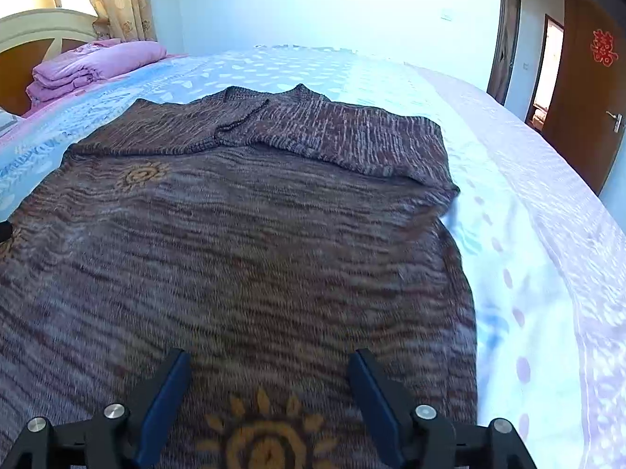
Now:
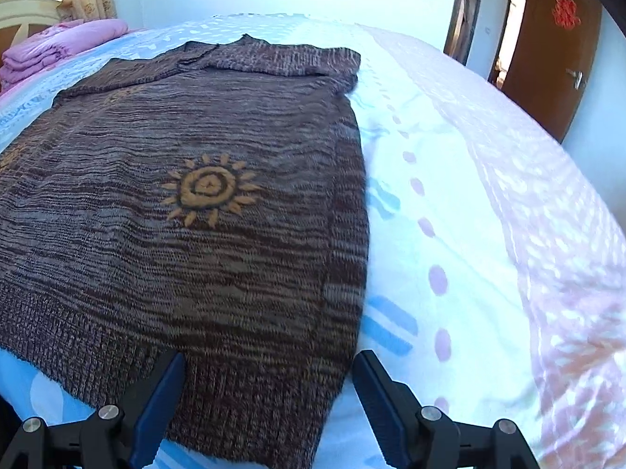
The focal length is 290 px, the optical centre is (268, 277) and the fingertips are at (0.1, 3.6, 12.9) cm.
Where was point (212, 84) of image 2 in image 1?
[264, 185]
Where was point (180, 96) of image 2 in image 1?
[218, 211]
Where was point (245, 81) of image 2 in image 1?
[311, 185]
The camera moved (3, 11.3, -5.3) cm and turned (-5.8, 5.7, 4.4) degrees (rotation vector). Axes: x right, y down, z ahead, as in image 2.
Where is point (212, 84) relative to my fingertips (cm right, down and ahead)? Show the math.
Same point in image 1: (264, 185)
Lens distortion: too large to triangulate
Estimated depth ≈ 24.0 cm
Right of the camera ≈ -5.7 cm
Down from the camera ≈ -19.5 cm
Offset = (right, down, depth) − fingertips = (-5.7, -19.5, 24.0) − (0.1, 3.6, 12.9) = (-5.8, -23.1, 11.1) cm
Between the fingers? no
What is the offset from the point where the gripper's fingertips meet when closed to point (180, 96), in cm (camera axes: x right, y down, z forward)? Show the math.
Same point in image 1: (218, 211)
Lens distortion: too large to triangulate
Estimated depth ≈ 22.2 cm
Right of the camera ≈ -8.3 cm
Down from the camera ≈ -17.0 cm
Offset = (right, down, depth) − fingertips = (-8.3, -17.0, 22.2) − (0.1, 3.6, 12.9) = (-8.4, -20.6, 9.3) cm
Between the fingers? no
